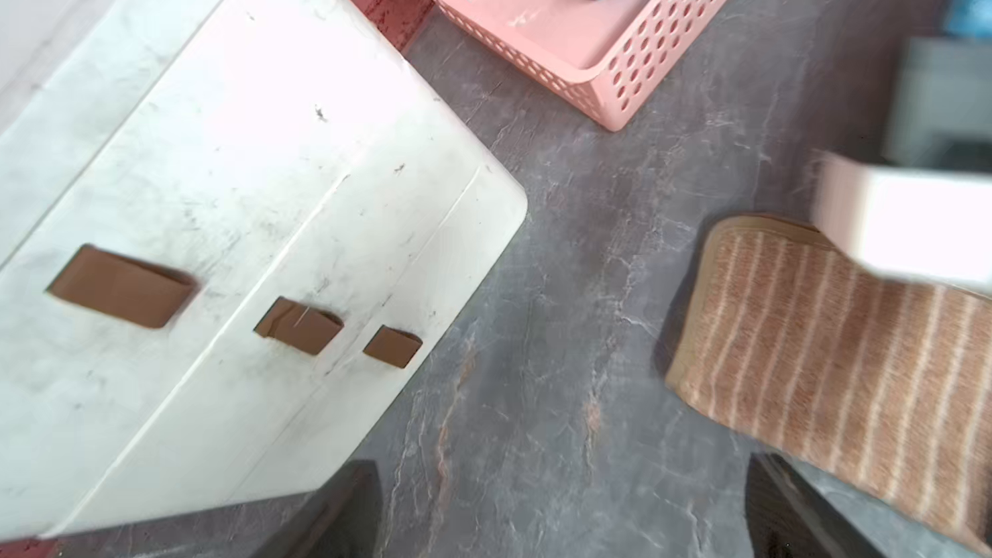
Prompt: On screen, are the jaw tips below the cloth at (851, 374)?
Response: Yes

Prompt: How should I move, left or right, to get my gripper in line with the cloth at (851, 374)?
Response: Right

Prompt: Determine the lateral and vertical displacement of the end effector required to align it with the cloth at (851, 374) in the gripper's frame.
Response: Right by 16.0cm / down by 9.6cm

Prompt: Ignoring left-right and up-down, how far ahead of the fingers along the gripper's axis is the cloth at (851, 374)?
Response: 12.5cm

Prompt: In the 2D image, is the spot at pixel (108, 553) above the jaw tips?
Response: No

